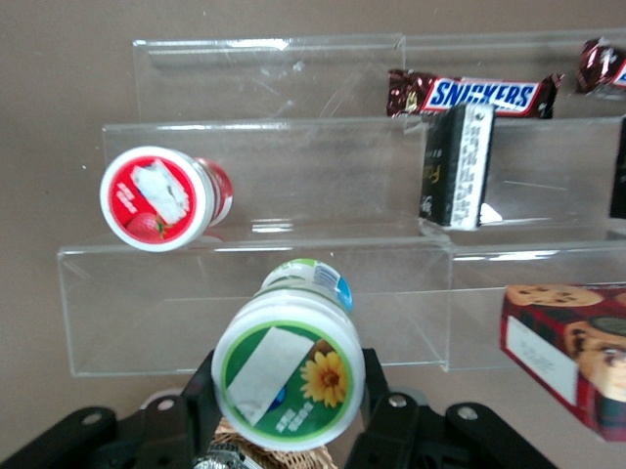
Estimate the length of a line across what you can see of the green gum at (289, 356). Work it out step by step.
Physical size ≈ 5.2 cm
Opposite edges: (212, 372), (359, 343)
Size in pixels = √((359 - 212)² + (372 - 343)²) = 150 px
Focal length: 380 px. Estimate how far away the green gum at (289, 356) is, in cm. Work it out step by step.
Distance from the camera = focal length · physical size / size in pixels = 380 · 5.2 / 150 = 13.2 cm
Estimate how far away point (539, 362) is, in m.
0.19
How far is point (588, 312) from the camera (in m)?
0.18
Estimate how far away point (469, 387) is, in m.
0.39
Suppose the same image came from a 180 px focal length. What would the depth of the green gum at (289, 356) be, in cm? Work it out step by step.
Distance from the camera = focal length · physical size / size in pixels = 180 · 5.2 / 150 = 6.2 cm
